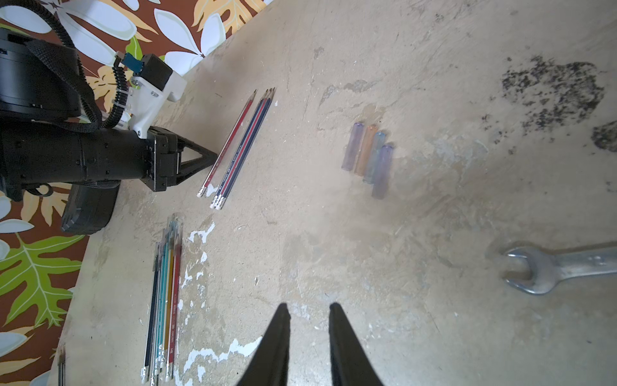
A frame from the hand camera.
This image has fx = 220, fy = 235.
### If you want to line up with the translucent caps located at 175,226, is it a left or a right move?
Left.

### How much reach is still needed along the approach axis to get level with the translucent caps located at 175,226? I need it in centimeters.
24.2 cm.

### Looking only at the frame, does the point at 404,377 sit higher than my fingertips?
No.

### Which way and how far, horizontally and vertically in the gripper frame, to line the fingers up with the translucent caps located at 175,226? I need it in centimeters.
Left by 22.8 cm, down by 12.7 cm.

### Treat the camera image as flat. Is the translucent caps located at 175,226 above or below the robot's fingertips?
Above.

